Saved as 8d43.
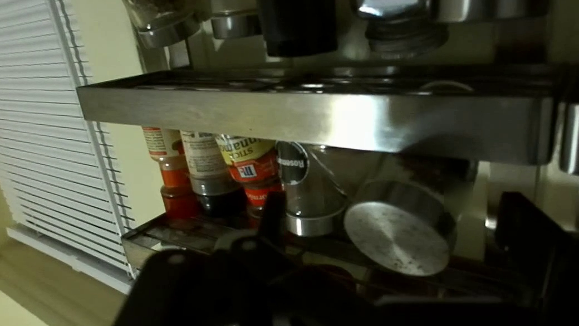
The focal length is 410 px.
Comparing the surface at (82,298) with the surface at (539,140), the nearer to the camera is the surface at (539,140).
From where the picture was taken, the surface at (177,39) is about 306 mm away.
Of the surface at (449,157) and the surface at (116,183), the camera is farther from the surface at (116,183).
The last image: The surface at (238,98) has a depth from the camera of 213 mm.
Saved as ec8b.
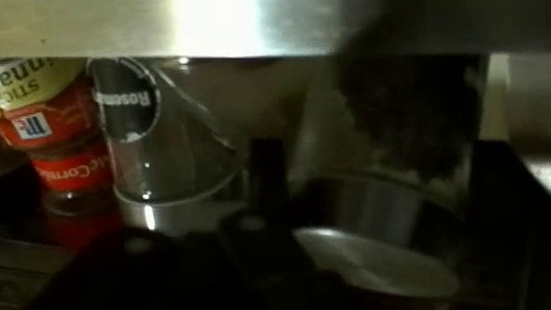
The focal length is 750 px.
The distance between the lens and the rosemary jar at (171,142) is 231 mm.
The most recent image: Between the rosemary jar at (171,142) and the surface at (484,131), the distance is 100 mm.
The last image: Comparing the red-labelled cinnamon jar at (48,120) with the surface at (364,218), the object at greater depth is the red-labelled cinnamon jar at (48,120).
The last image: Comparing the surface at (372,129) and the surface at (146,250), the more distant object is the surface at (372,129).
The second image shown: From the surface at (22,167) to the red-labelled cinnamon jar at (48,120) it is 57 mm.
